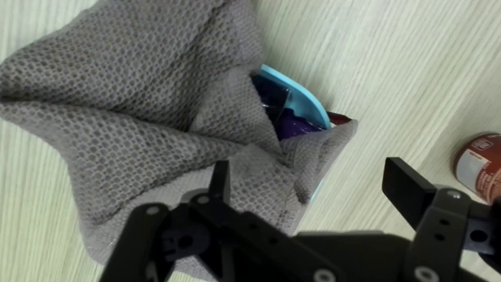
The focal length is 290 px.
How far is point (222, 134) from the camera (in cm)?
19.8
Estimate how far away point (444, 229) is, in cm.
8.5
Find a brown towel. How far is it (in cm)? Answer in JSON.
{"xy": [156, 78], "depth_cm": 19.4}
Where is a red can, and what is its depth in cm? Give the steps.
Position in the image: (481, 166)
Edge pixels: (476, 136), (476, 195)
Span in pixels = 195 − 136 = 59 px
Physical span ≈ 5.3 cm
Depth = focal length × physical span ÷ span in pixels = 290 × 5.3 ÷ 59 = 26.1 cm
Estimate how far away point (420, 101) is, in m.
0.249
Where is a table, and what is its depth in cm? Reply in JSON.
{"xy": [391, 58], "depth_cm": 23.2}
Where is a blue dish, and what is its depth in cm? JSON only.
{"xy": [305, 99], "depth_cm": 21.7}
